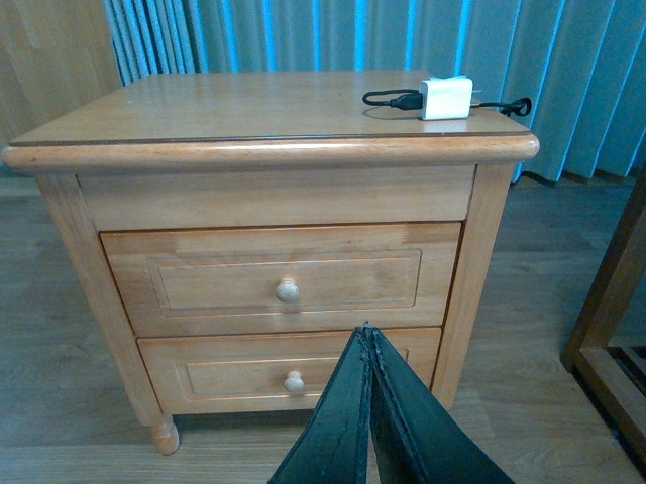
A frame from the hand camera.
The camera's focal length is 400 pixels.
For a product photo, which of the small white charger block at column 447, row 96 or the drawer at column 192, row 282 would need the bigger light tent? The drawer
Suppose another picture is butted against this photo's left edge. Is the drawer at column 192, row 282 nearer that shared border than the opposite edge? Yes
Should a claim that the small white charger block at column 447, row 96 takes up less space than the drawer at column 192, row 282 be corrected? No
